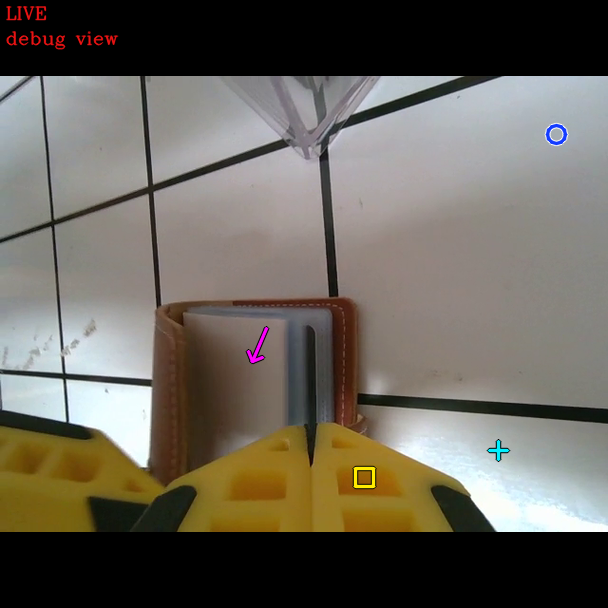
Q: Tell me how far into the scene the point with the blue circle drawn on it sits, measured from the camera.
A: About 103 millimeters from the camera.
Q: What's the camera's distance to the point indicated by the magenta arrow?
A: 129 millimeters, roughly.
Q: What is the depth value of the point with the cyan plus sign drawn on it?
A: It's roughly 114 millimeters from the lens.
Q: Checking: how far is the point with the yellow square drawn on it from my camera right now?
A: That's 71 millimeters.
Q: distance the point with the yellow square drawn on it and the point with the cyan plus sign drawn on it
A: Roughly 65 millimeters.
